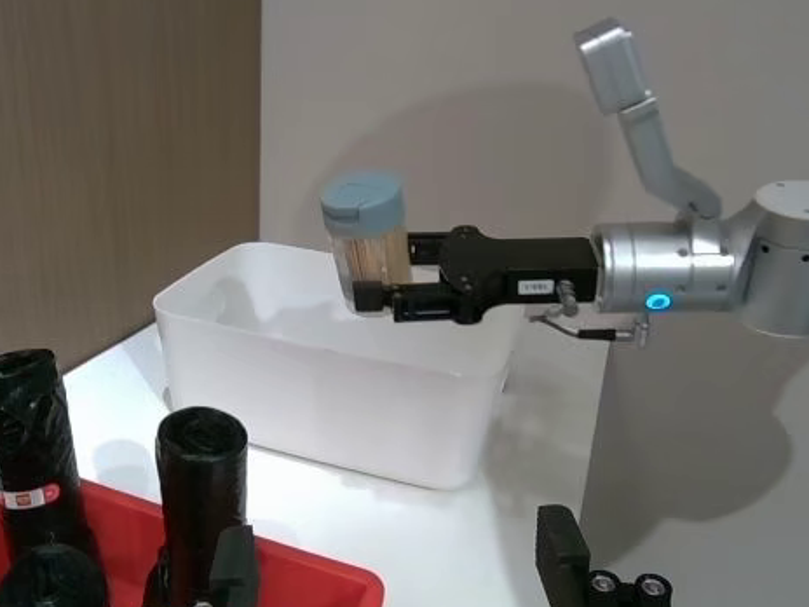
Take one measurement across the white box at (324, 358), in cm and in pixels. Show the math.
Physical size ≈ 27.6 cm
Endpoints: (155, 309), (493, 407)
Size in the image = √((493 - 155)² + (407 - 309)²) = 352 px
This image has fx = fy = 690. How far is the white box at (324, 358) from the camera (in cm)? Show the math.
Depth = focal length × physical size / size in the image = 690 × 27.6 / 352 = 54.1 cm
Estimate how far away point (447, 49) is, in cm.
78.8
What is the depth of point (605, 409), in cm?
89.9
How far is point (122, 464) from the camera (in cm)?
55.8
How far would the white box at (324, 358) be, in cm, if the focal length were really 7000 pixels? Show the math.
Depth = focal length × physical size / size in the image = 7000 × 27.6 / 352 = 548.9 cm
